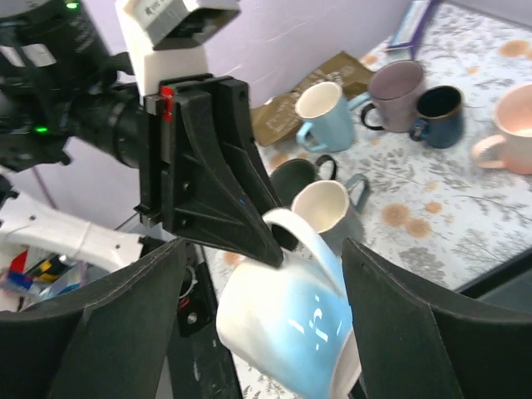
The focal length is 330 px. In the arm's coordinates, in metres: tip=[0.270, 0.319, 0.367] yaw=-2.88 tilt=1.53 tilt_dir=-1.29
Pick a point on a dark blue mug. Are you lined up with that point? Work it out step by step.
Dark blue mug: at (438, 126)
Where the gripper would land, going straight down: (322, 297)
Error right in the image ≈ 0.132 m
Error up in the image ≈ 0.302 m
Image right, in the arm's axes = (cos(yaw), sin(yaw)) = (cos(-2.88), sin(-2.88)) = (-0.966, -0.259)
Image up, in the arm's axes = (-sin(yaw), cos(yaw)) = (0.259, -0.966)
Move = error right × image right + error up × image up = 0.132 × (-0.966, -0.259) + 0.302 × (0.259, -0.966) = (-0.049, -0.326) m
Target = tip + move = (0.270, 0.319) + (-0.049, -0.326) = (0.221, -0.007) m
Length of the move = √((-0.049)² + (-0.326)²) = 0.330 m
Lined up (within 0.02 m)? 0.330 ≥ 0.02, so no
